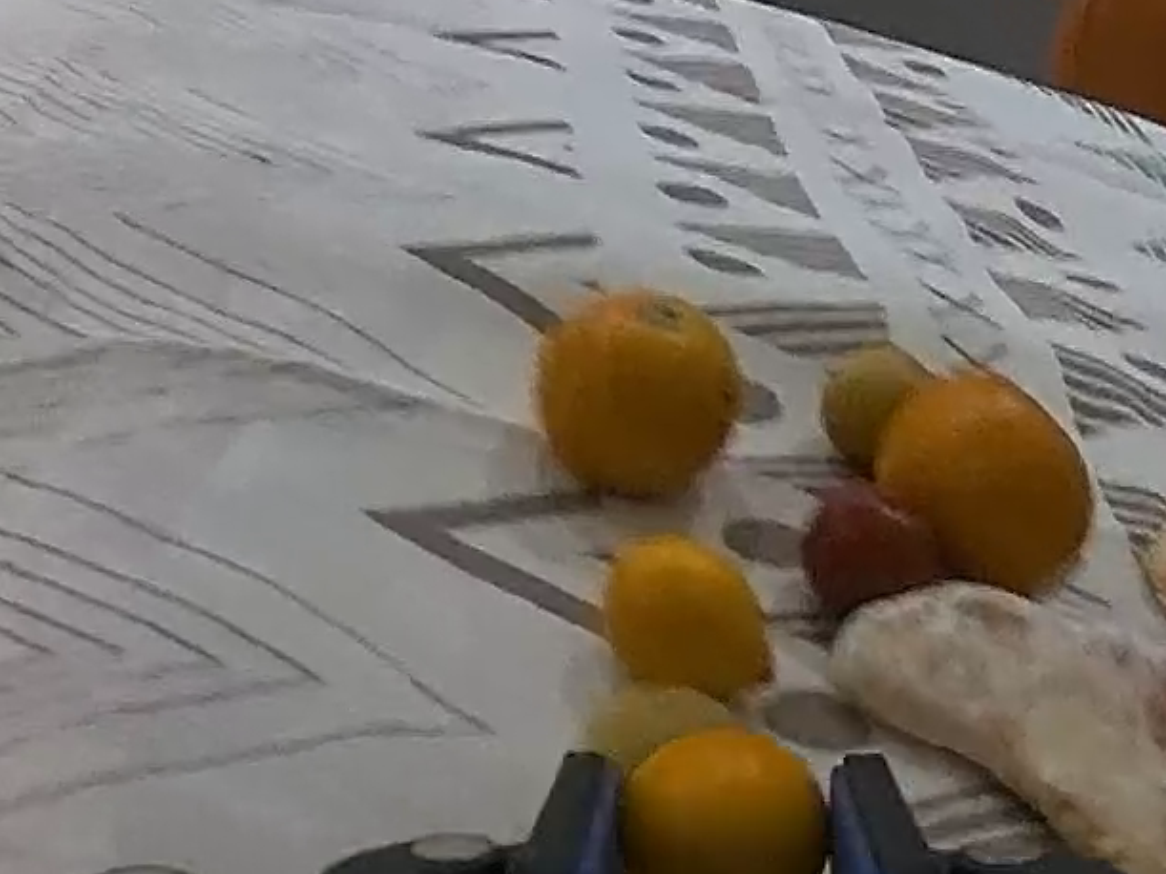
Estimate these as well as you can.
**Question:** Check whether the red fruit @ (867, 550) measures more than 5 cm from side to side. Answer yes or no.
**Answer:** no

**Question:** Give me the depth of the small orange @ (985, 464). A rough figure will do.
**Answer:** Roughly 25 cm from the viewpoint.

**Question:** Check the length of the small orange @ (985, 464). A rough figure will do.
**Answer:** I'd guess 4 cm.

**Question:** What's the distance between the pale peeled segment @ (1123, 741) and the small orange @ (985, 464)? A rough figure will do.
**Answer:** roughly 6 cm

